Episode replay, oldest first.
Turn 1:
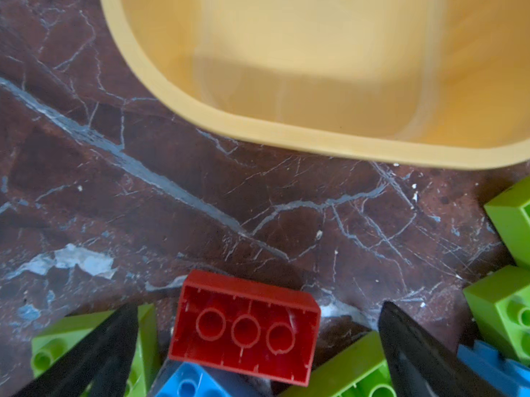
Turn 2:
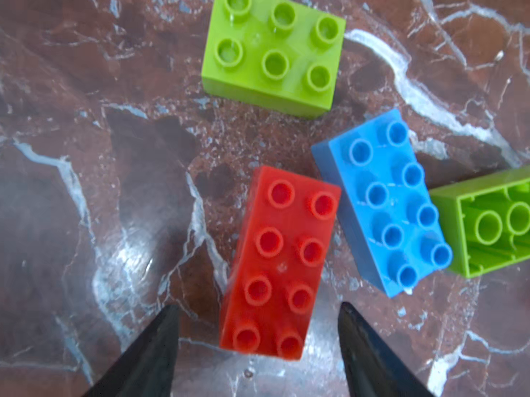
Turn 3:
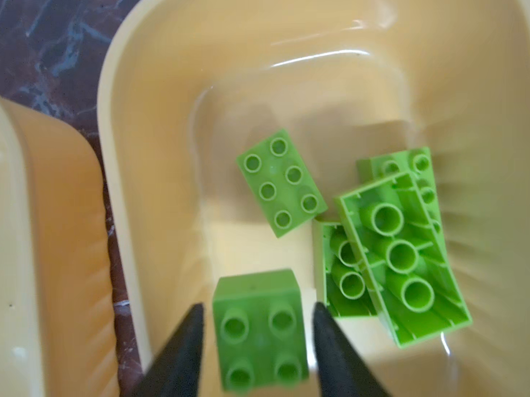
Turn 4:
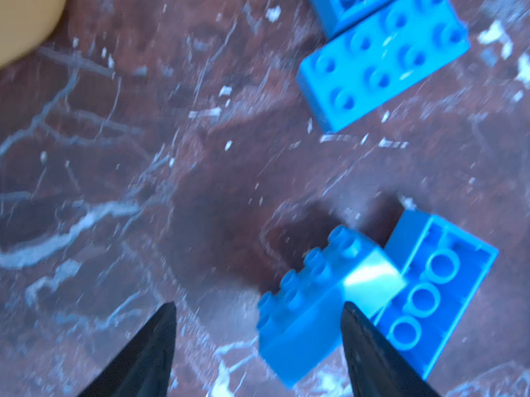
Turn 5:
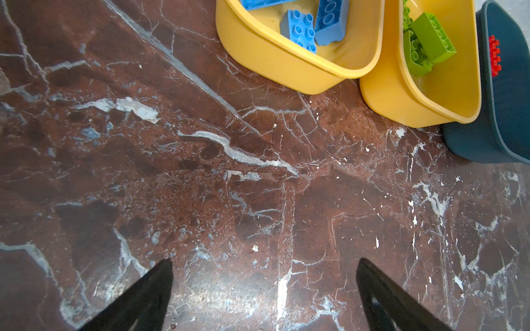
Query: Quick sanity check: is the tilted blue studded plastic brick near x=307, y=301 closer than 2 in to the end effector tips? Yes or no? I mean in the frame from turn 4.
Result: Yes.
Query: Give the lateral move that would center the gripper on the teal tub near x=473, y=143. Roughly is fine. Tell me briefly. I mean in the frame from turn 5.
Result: Roughly 13 in right for the teal tub near x=473, y=143.
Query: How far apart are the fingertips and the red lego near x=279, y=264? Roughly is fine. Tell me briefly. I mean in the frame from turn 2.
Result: Around 1 in, I'd say.
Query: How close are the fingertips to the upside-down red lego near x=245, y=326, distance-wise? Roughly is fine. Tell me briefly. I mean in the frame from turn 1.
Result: Close to 1 in.
